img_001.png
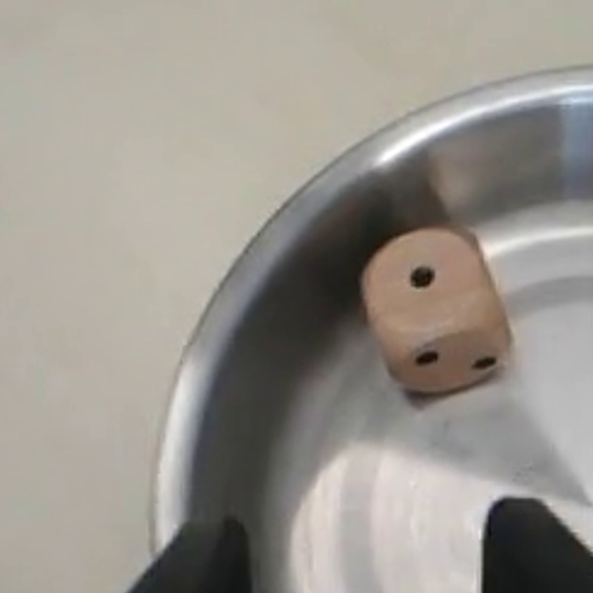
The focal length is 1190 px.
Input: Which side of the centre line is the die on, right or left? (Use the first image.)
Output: right
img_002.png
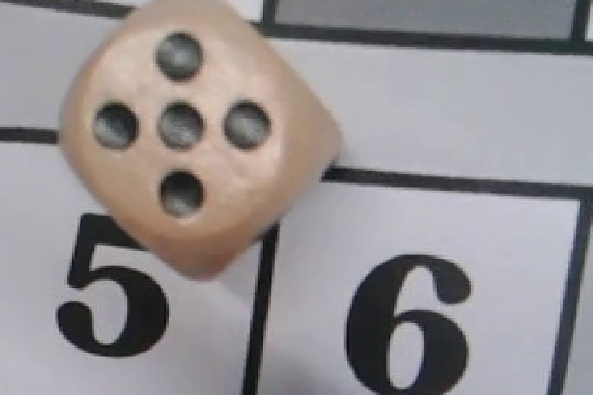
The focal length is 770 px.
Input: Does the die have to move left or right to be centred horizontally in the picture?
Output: right
